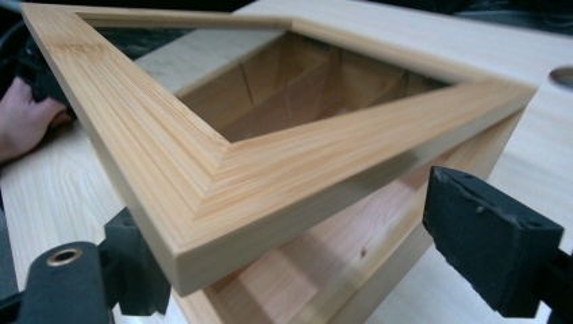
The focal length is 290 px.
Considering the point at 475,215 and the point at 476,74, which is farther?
the point at 476,74

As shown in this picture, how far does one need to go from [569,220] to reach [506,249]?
214 mm

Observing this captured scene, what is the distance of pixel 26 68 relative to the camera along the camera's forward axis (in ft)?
1.106

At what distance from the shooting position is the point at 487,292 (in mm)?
71

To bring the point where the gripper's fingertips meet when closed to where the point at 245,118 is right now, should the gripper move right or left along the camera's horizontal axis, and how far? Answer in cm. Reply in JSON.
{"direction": "left", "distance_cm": 4.1}

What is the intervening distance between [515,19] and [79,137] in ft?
6.564

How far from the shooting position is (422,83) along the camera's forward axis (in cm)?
22.5

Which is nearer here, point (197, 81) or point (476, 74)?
point (476, 74)

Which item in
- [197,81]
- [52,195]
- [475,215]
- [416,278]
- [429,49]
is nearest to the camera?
[475,215]

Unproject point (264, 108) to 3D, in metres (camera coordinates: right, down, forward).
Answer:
(-0.018, -0.045, 0.246)

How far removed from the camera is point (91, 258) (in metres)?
0.060

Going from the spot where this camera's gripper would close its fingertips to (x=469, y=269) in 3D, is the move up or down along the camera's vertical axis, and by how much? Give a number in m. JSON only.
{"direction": "down", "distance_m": 0.020}

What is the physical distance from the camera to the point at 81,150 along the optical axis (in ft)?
1.204

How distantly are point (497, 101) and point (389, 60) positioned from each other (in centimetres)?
9.3

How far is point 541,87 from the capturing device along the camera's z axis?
30.8 centimetres

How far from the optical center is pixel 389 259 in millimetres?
142

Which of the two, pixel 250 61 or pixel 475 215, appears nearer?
pixel 475 215

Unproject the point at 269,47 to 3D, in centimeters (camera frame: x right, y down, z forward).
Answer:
(-1.6, -11.8, 30.2)

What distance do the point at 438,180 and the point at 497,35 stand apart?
1.353 ft

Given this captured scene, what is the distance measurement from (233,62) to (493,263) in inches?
10.57

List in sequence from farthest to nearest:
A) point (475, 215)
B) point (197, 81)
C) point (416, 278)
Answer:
point (197, 81) → point (416, 278) → point (475, 215)

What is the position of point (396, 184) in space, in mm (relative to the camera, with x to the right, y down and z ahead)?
(95, 18, 251)

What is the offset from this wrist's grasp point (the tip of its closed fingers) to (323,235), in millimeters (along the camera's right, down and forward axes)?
(21, 49, 118)

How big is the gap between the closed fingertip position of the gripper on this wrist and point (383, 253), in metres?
0.058

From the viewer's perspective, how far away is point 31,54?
337 millimetres

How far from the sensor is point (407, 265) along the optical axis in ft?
0.618

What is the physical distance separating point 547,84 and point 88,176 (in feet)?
1.679
